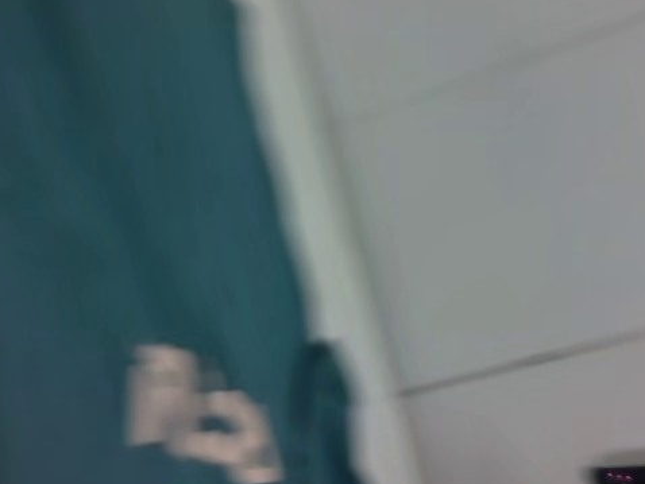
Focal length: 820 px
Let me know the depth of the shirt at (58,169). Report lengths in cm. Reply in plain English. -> It's 33.2 centimeters away.
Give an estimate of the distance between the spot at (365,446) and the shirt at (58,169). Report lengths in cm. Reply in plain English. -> I'd say 51.5 centimeters.
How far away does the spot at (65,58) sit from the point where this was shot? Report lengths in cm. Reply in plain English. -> About 38.2 centimeters.
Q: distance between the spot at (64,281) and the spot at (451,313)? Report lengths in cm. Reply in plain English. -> 72.7 centimeters or so.
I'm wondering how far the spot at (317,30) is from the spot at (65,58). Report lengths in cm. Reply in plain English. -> About 81.9 centimeters apart.
